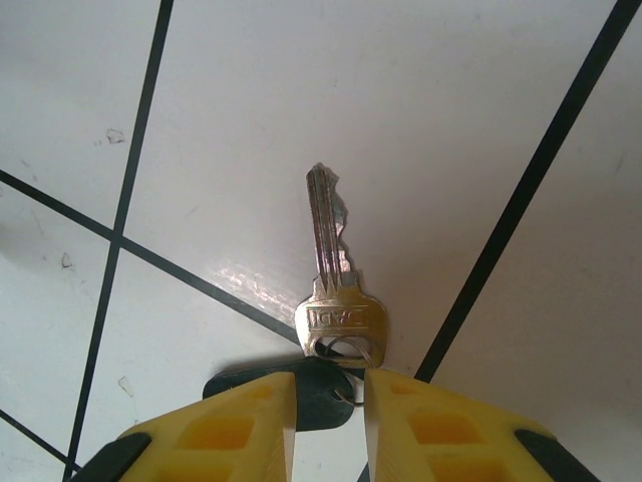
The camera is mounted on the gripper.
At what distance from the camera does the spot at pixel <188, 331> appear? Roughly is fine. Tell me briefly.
The distance between the lens and the spot at pixel <188, 331> is 12 cm.

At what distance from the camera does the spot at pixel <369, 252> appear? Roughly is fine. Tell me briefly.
The distance between the lens and the spot at pixel <369, 252> is 10 cm.

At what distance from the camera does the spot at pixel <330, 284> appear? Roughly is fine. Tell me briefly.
The distance between the lens and the spot at pixel <330, 284> is 10 cm.

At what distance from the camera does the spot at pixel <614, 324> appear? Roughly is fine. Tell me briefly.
The distance between the lens and the spot at pixel <614, 324> is 8 cm.

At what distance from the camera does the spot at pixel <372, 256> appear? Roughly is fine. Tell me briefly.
The distance between the lens and the spot at pixel <372, 256> is 10 cm.

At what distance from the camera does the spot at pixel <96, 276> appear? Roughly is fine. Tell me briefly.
The distance between the lens and the spot at pixel <96, 276> is 13 cm.

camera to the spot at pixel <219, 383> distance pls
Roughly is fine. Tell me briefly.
The distance from the camera to the spot at pixel <219, 383> is 12 cm.

